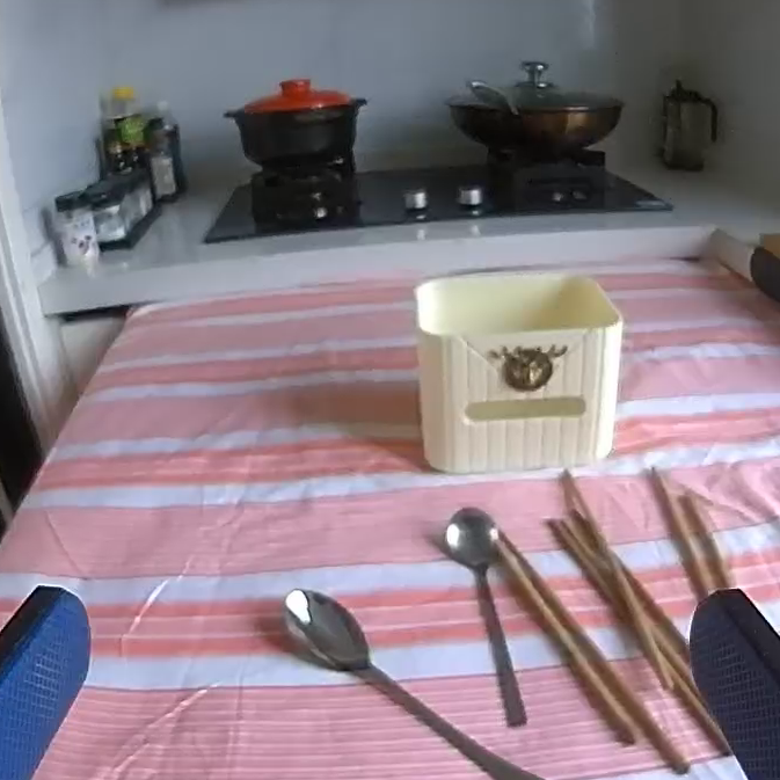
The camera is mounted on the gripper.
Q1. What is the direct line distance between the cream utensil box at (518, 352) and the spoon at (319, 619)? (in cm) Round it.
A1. Roughly 24 centimeters in a straight line.

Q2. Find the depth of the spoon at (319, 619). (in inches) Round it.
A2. Around 17 inches.

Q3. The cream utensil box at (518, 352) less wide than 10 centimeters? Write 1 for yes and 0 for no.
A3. 0

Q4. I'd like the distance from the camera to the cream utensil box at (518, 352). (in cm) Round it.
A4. About 53 centimeters from the camera.

